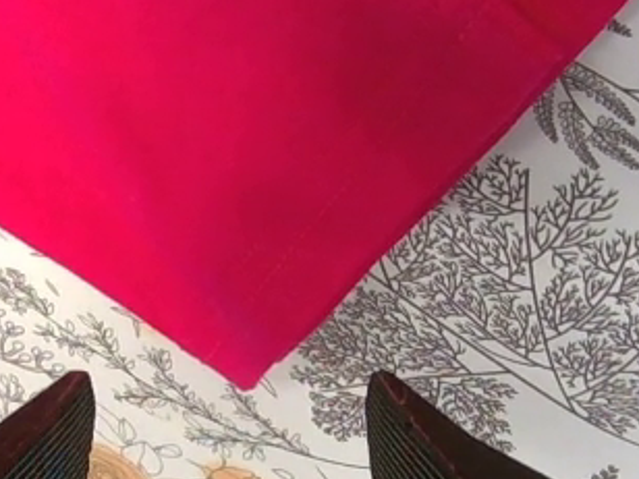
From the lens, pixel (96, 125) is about 0.19 metres away.
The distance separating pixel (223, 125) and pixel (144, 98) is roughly 0.02 metres.
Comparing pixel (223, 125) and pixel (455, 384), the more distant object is pixel (455, 384).
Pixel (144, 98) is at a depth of 0.18 metres.
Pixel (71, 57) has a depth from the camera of 0.18 metres.
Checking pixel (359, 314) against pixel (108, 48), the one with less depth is pixel (108, 48).
